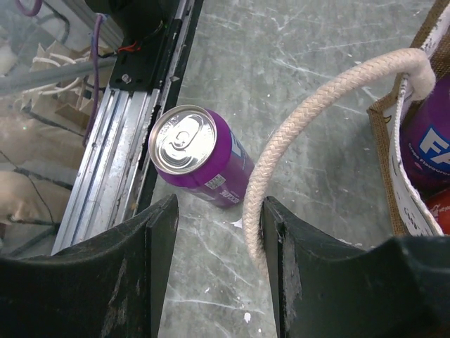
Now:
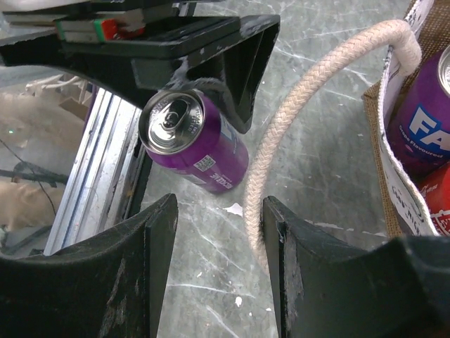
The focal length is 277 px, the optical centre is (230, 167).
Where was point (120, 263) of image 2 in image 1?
on the gripper
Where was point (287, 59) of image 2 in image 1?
[291, 72]
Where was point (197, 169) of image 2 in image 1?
[208, 187]
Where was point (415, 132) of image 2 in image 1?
[425, 151]
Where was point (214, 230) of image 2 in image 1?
[221, 245]
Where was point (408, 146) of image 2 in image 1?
[418, 164]
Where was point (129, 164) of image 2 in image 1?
[134, 177]
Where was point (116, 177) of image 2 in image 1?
[120, 191]
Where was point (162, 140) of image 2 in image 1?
[173, 159]
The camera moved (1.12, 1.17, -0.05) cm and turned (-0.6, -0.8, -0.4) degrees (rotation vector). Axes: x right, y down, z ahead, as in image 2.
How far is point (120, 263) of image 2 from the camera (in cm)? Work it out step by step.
Match in image 1: it moves with the camera, so can't triangulate
Depth ≈ 7.6 cm
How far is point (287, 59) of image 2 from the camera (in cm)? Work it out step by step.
Match in image 1: (291, 72)
Lens distortion: small
Without the rotation = (291, 72) rotated by (0.6, 0.8, 0.4) degrees = (296, 69)
Parallax in y = 69 − 59 = 10 px
Pixels from centre = 69 − 167 = -98 px
Depth = (focal length × move down − pixels from centre × move ahead) / parallax = (277 × 1.17 − (-98) × (-0.05)) / 10 = (324.09 − 4.9) / 10 = 319.19 / 10 = 31.9 cm
